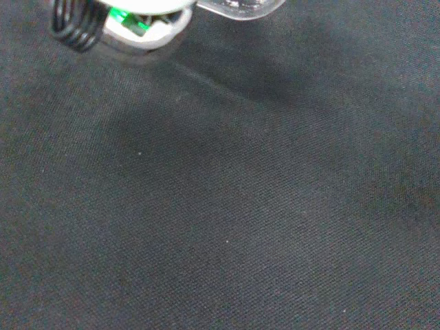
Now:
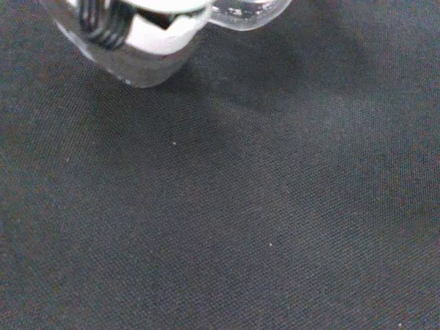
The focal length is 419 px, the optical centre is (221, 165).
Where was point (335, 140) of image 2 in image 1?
[287, 147]
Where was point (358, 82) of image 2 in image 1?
[309, 94]
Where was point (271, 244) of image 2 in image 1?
[227, 241]
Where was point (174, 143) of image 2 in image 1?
[139, 153]
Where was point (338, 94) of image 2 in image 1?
[291, 105]
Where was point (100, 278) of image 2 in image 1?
[72, 275]
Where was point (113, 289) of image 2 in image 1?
[83, 285]
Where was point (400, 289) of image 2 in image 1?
[344, 278]
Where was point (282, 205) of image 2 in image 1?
[238, 206]
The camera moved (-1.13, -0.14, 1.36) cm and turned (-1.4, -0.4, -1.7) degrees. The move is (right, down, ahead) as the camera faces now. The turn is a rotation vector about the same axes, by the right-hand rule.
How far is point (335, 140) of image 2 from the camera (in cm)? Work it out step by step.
In image 1: (287, 147)
Lens distortion: small
With the camera's turn undone = (287, 147) rotated by (1.4, 0.4, 1.7) degrees = (291, 139)
Parallax in x = 291 - 335 = -44 px
Pixels from centre = 291 - 221 = 70 px
Depth = (focal length * move right - pixels from centre * move ahead) / parallax = (419 * (-1.13) - 70 * 1.36) / (-44) = (-473.47 - 95.2) / (-44) = -568.67 / (-44) = 12.9 cm
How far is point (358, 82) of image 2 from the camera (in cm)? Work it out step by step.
In image 1: (309, 94)
Lens distortion: small
With the camera's turn undone = (309, 94) rotated by (1.4, 0.4, 1.7) degrees = (315, 86)
Parallax in x = 315 - 358 = -43 px
Pixels from centre = 315 - 221 = 94 px
Depth = (focal length * move right - pixels from centre * move ahead) / parallax = (419 * (-1.13) - 94 * 1.36) / (-43) = (-473.47 - 127.84) / (-43) = -601.31 / (-43) = 14.0 cm
